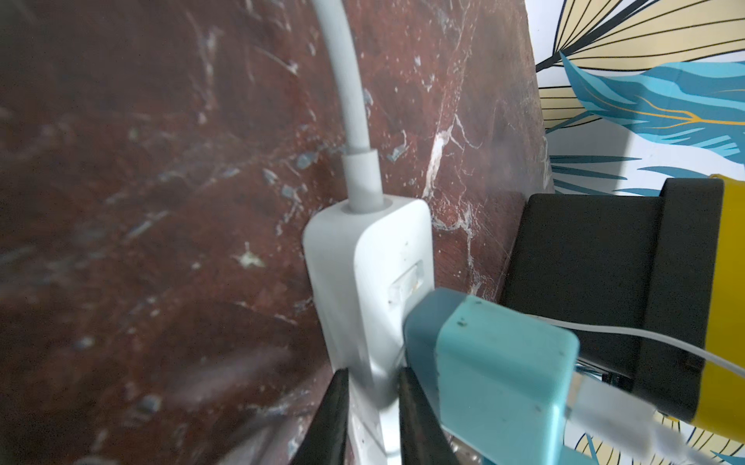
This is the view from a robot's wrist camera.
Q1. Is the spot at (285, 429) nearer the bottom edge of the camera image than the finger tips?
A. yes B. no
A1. A. yes

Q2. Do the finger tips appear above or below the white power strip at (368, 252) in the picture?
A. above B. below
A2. B. below

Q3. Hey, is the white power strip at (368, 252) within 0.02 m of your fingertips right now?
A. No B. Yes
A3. A. No

